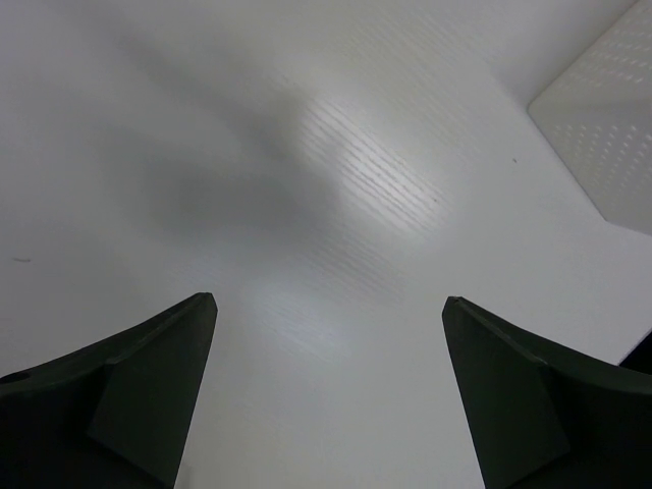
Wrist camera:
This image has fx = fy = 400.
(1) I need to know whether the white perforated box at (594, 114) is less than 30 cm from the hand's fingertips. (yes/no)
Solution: Yes
